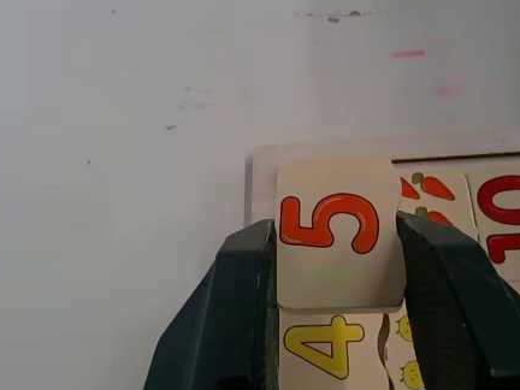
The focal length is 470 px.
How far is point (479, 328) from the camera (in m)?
0.063
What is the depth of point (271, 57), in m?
0.172
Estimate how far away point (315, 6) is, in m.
0.180
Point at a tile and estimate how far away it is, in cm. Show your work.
Pixel: (338, 249)
Edges: (340, 158), (340, 308)
Apparent size = 308 - 158 = 150 px
True size ≈ 3.2 cm
Depth = focal length × true size / apparent size = 470 × 3.2 / 150 = 10.0 cm
